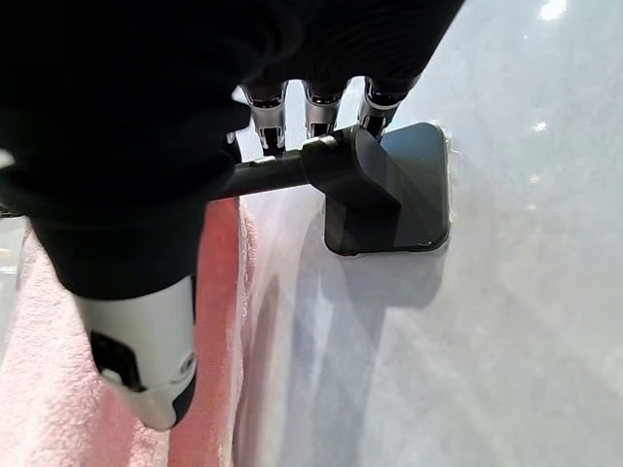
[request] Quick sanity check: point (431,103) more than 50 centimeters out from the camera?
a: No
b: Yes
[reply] a
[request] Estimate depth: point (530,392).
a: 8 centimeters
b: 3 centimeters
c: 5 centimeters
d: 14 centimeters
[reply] d
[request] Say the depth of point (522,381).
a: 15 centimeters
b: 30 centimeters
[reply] a
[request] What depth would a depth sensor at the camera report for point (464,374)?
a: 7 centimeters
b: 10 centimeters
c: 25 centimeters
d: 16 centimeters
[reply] d
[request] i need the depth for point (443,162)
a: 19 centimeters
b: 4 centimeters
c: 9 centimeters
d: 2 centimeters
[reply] a
